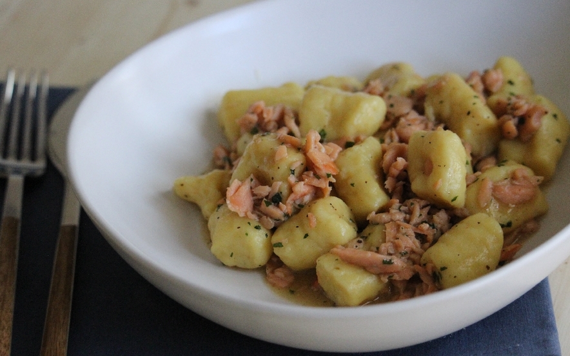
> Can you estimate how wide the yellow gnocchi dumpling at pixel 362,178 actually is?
about 1.9 centimetres
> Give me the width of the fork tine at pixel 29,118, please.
about 0.4 centimetres
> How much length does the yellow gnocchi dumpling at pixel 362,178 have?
about 3.2 centimetres
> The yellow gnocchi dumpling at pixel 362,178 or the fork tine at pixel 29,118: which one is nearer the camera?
the yellow gnocchi dumpling
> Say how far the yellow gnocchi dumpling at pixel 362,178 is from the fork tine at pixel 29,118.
about 18.9 centimetres
